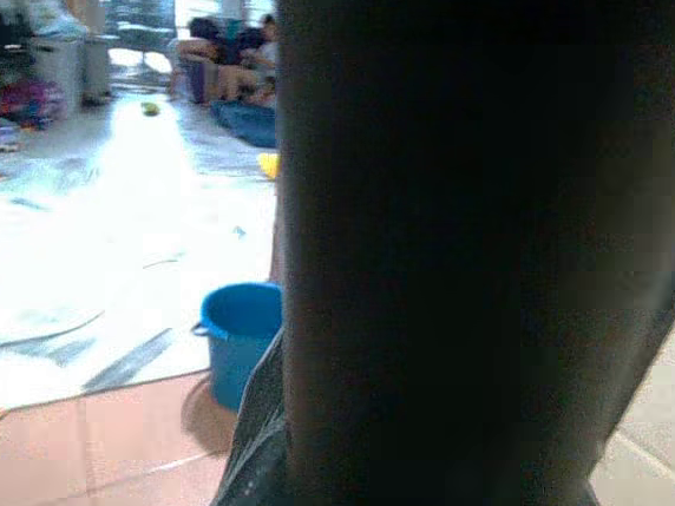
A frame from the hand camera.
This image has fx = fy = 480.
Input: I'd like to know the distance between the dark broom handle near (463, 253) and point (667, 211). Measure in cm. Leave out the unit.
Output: 2.7
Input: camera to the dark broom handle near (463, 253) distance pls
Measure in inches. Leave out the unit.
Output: 2.4
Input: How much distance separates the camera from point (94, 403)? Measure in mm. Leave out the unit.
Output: 1091
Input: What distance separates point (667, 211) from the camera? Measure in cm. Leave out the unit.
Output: 6.2
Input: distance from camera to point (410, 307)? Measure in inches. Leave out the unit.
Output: 2.6
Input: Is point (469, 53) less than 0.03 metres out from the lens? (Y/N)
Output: N
